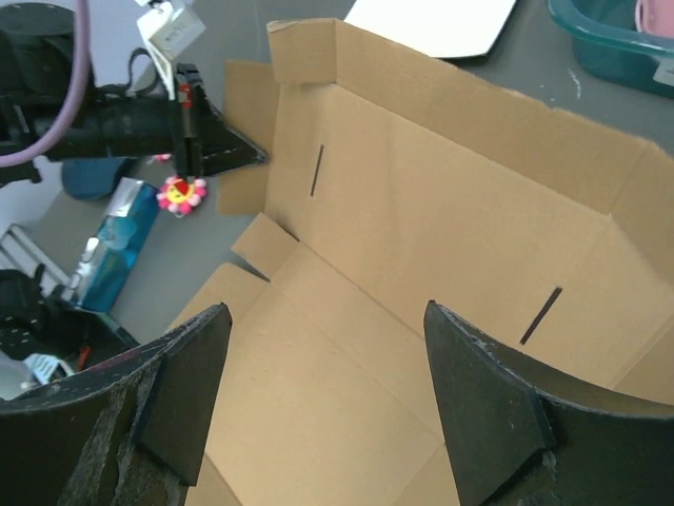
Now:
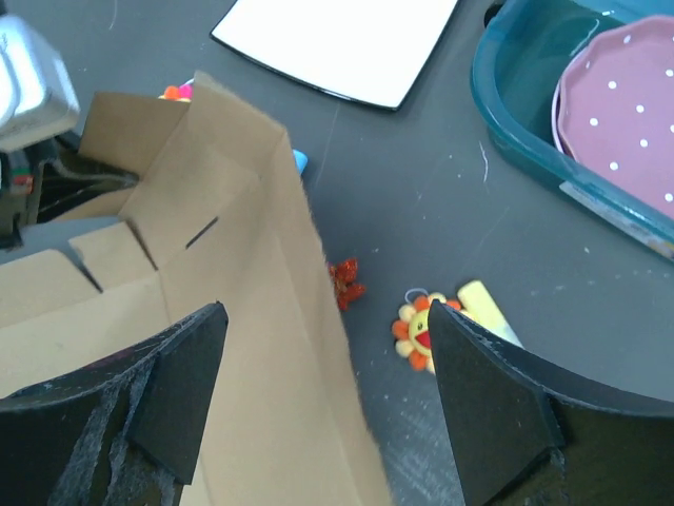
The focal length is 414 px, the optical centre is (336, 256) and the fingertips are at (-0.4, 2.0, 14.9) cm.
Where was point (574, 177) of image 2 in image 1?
[667, 51]
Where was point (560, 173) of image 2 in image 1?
[651, 52]
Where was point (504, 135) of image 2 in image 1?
[587, 36]
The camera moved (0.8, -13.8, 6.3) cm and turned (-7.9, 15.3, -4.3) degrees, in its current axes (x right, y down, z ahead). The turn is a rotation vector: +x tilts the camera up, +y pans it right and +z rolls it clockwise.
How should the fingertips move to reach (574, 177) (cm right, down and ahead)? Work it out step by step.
In image 1: (667, 51)
Lens distortion: small
Corrected for the turn = (667, 51) rotated by (7.9, -15.3, 4.3) degrees = (544, 35)
Shift in y = 35 - 177 = -142 px
Pixels from centre = 35 - 256 = -221 px
Depth = (focal length · move down - pixels from centre · move ahead) / shift = (414 · (-13.8) - (-221) · 6.3) / (-142) = (-5713.2 - (-1392.3)) / (-142) = -4320.9 / (-142) = 30.4 cm
Right of the camera ≈ 17.6 cm
Down from the camera ≈ -5.9 cm
Offset = (right, down, depth) - fingertips = (17.6, -5.9, 30.4) - (-0.4, 2.0, 14.9) = (18.0, -7.9, 15.5) cm
Between the fingers? no
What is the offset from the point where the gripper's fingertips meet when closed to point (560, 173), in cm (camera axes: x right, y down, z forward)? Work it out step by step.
In image 1: (651, 52)
Lens distortion: small
Corrected for the turn = (651, 52) rotated by (7.9, -15.3, 4.3) degrees = (532, 33)
Shift in y = 33 - 173 = -140 px
Pixels from centre = 33 - 256 = -223 px
Depth = (focal length · move down - pixels from centre · move ahead) / shift = (414 · (-13.8) - (-223) · 6.3) / (-140) = (-5713.2 - (-1404.9)) / (-140) = -4308.3 / (-140) = 30.8 cm
Right of the camera ≈ 16.8 cm
Down from the camera ≈ -6.3 cm
Offset = (right, down, depth) - fingertips = (16.8, -6.3, 30.8) - (-0.4, 2.0, 14.9) = (17.2, -8.3, 15.9) cm
Between the fingers? no
